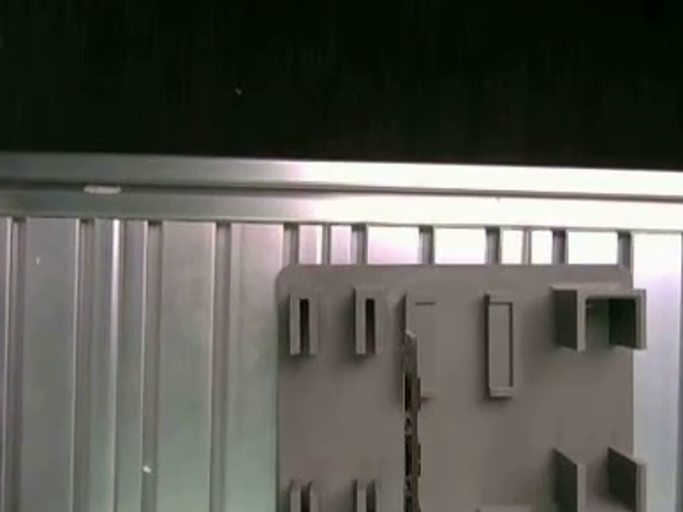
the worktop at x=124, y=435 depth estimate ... 40.5cm
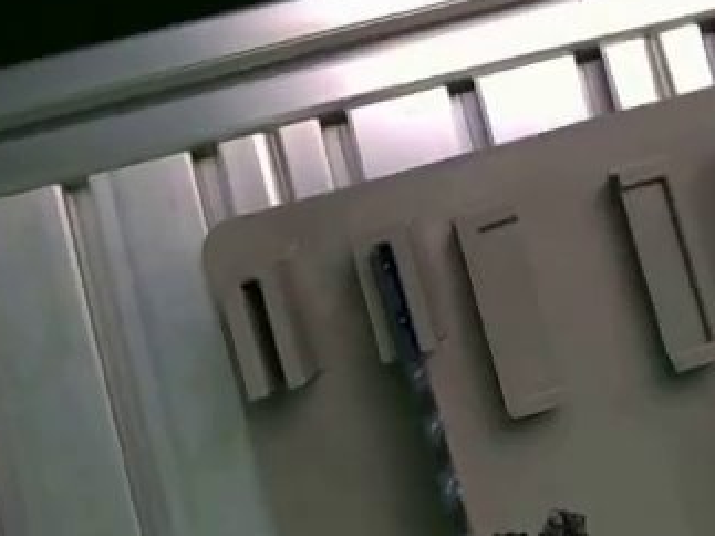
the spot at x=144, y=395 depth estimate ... 26.7cm
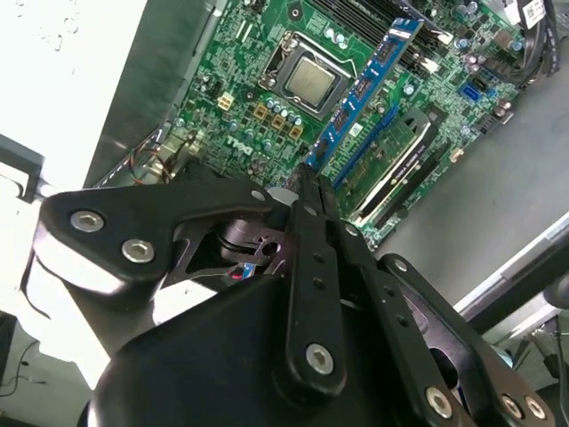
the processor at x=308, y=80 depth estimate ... 29.5cm
